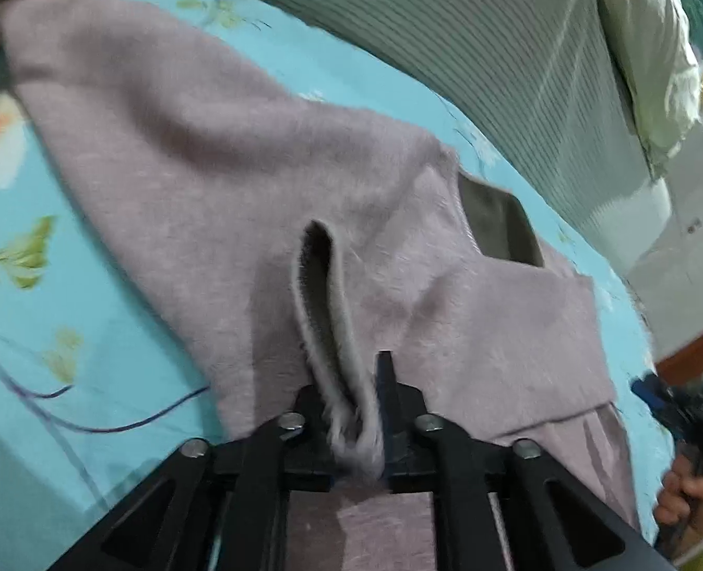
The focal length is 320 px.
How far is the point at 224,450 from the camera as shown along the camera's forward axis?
7.1 cm

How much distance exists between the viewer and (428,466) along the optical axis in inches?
2.66

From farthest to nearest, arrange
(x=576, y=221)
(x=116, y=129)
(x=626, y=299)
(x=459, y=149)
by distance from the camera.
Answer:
(x=626, y=299) > (x=576, y=221) > (x=459, y=149) > (x=116, y=129)

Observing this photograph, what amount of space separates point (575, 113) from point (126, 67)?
1.631 ft

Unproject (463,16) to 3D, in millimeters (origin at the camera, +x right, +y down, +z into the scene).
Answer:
(114, -277, 230)

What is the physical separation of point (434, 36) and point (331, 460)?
14.32 inches

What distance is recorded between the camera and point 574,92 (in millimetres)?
293

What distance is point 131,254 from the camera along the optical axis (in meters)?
0.099

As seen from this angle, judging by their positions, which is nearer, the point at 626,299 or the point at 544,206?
the point at 544,206

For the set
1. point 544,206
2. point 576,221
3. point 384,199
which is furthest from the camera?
point 576,221

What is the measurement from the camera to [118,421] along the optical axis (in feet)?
0.241

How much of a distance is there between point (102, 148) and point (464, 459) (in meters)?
0.173

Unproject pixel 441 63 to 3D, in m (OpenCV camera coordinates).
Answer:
(0.097, -0.242, 0.279)

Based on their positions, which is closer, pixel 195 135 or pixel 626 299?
pixel 195 135

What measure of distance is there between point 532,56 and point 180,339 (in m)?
0.424

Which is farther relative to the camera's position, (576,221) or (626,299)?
(626,299)

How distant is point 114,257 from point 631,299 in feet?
3.171

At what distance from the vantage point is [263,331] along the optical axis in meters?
0.117

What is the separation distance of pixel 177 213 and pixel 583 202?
0.608 metres

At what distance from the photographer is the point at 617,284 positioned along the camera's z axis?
548mm

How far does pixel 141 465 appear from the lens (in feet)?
0.235

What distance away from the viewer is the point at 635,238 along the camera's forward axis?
57.2 cm

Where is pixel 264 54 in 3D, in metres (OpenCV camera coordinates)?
(-0.063, -0.161, 0.177)
